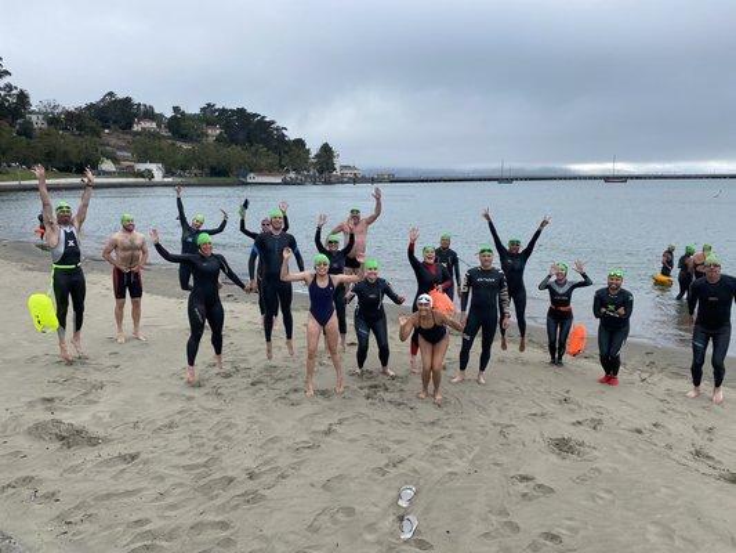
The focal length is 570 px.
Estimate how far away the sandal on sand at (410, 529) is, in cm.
473.8
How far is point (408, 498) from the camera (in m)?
5.164
